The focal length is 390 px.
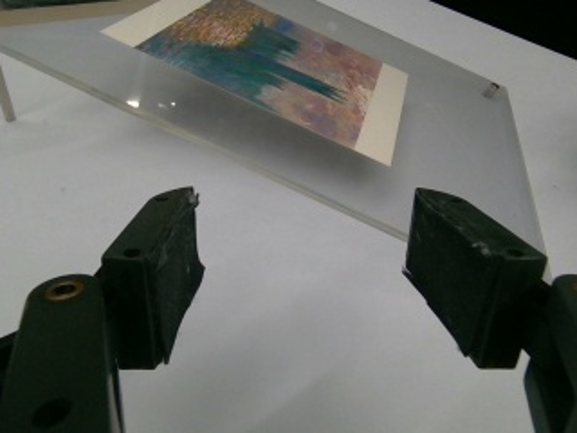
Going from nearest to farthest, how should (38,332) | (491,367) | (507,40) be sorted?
(38,332) < (491,367) < (507,40)

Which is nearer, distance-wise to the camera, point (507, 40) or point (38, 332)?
point (38, 332)

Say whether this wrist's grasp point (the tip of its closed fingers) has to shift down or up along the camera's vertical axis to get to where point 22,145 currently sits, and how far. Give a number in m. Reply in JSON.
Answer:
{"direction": "up", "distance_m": 0.038}

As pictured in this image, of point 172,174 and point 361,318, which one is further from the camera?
point 172,174

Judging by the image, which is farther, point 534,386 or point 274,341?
point 274,341

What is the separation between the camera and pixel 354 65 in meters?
0.293

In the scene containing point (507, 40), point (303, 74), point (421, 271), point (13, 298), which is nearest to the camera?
point (421, 271)

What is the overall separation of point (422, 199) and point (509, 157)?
24.1 cm

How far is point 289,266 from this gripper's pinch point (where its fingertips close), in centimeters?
9.0

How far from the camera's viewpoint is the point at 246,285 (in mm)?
180

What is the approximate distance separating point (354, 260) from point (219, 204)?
0.079 metres

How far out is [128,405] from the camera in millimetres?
136

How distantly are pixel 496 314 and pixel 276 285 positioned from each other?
0.385ft

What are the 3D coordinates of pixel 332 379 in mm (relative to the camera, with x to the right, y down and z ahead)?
(17, 65, 155)

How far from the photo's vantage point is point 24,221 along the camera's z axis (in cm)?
18.7

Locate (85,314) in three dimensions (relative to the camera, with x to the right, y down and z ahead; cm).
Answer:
(-3.3, 1.6, 6.2)

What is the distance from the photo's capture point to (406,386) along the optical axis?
158 millimetres

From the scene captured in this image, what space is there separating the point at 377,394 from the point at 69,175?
0.193m

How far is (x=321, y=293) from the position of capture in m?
0.184

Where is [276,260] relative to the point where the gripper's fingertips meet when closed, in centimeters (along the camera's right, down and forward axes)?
(-0.8, 2.6, 8.6)

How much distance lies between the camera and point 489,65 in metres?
0.430

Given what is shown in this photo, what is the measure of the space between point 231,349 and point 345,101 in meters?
0.171

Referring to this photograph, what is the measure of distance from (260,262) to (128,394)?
0.262 feet

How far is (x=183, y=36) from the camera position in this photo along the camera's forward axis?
9.55 inches

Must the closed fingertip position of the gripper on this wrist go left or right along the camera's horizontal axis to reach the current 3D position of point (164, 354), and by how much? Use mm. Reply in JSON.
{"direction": "left", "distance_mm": 26}

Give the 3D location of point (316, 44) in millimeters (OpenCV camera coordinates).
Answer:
(21, -130, 296)

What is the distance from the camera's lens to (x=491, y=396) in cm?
16.1
